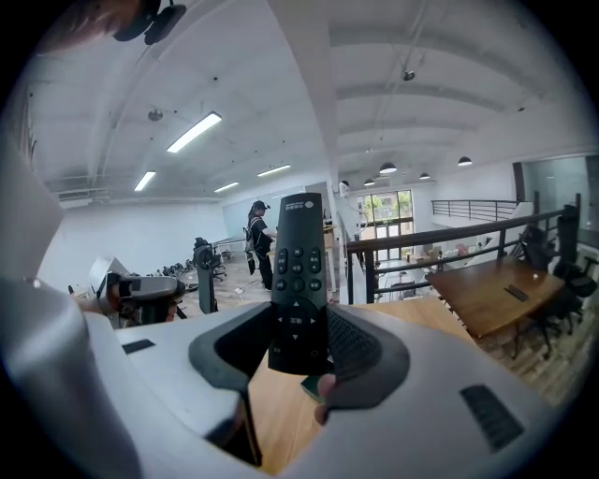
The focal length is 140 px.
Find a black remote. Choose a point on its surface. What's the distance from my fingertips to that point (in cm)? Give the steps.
Where the fingertips would meet: pixel (291, 301), depth ≈ 10.7 cm
Black remote: pixel (298, 346), depth ≈ 8.6 cm
Ahead = object depth − fingertip depth = 8.6 − 10.7 = -2.1 cm
Right of the fingertips ≈ 0.6 cm
Down from the fingertips ≈ 2.7 cm
Straight-line distance = √(ahead² + right² + down²) = √((-2.1)² + 0.6² + 2.7²) = 3.5 cm
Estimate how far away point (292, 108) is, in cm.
256.6
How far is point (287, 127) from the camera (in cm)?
322.5
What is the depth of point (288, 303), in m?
0.097
